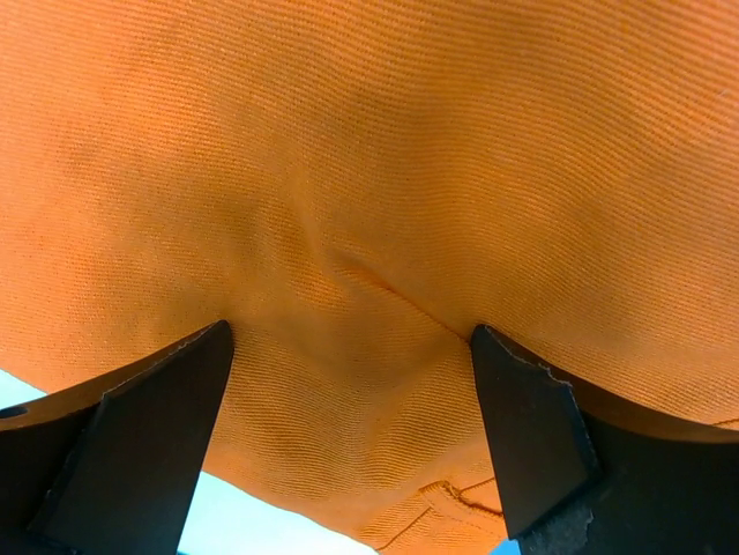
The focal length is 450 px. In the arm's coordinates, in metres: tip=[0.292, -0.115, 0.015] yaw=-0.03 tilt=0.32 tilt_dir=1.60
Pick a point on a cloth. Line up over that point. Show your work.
Cloth: pixel (355, 179)
Spot straight below the gripper: (350, 334)
Offset right in the image ≈ 0.001 m
Offset up in the image ≈ 0.052 m
Image right, in the arm's axes = (cos(yaw), sin(yaw)) = (cos(-0.03), sin(-0.03)) = (1.000, -0.030)
Image up, in the arm's axes = (-sin(yaw), cos(yaw)) = (0.030, 1.000)
Move = offset right × image right + offset up × image up = 0.001 × (1.000, -0.030) + 0.052 × (0.030, 1.000) = (0.003, 0.052) m
Target = tip + move = (0.292, -0.115) + (0.003, 0.052) = (0.295, -0.063) m
Distance to move = √(0.003² + 0.052²) = 0.052 m
Already lined up (within 0.02 m)? 0.052 ≥ 0.02, so no
